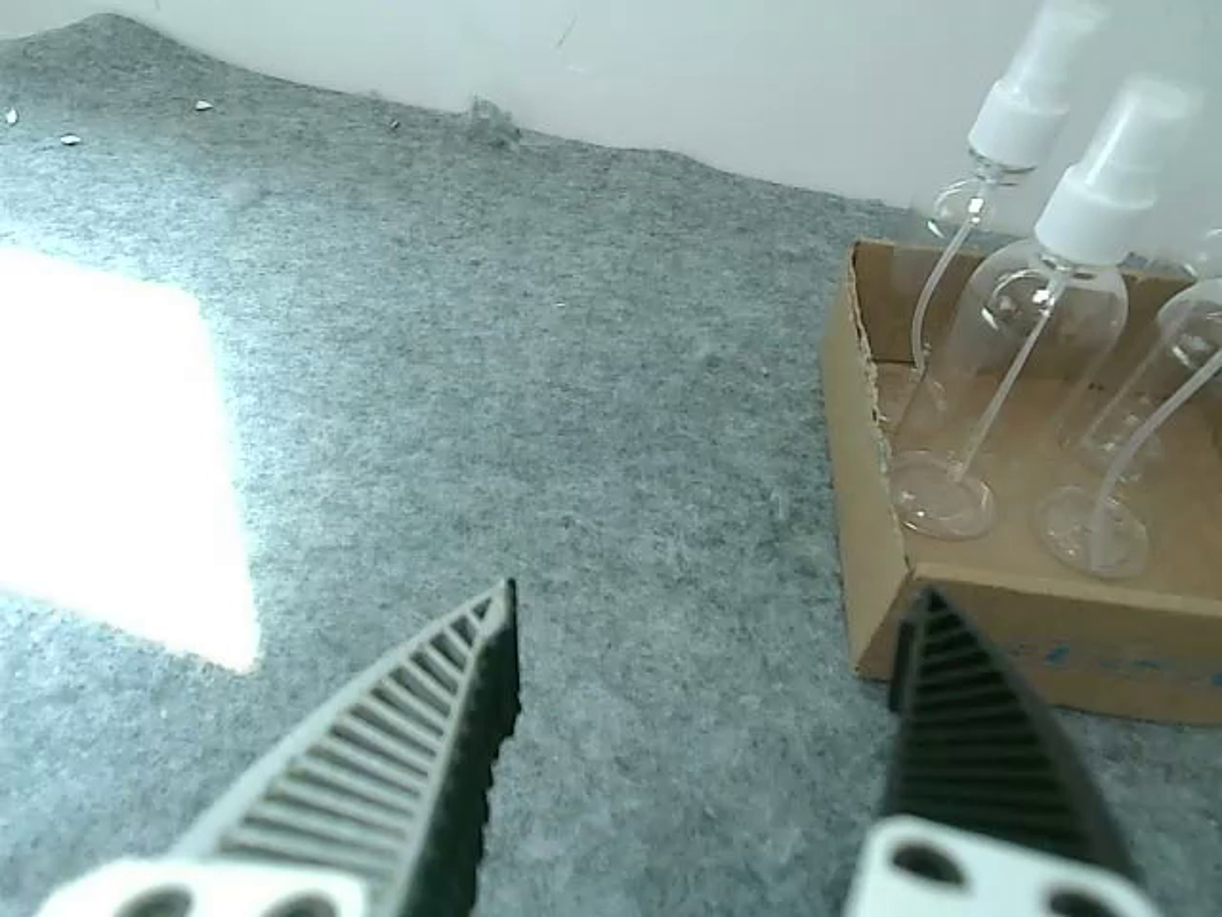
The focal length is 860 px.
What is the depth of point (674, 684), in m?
0.25
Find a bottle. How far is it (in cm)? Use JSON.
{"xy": [1041, 310], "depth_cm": 23.3}
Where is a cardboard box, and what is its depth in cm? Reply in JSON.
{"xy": [1131, 648], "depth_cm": 22.1}
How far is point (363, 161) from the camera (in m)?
0.44
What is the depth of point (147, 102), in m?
0.46
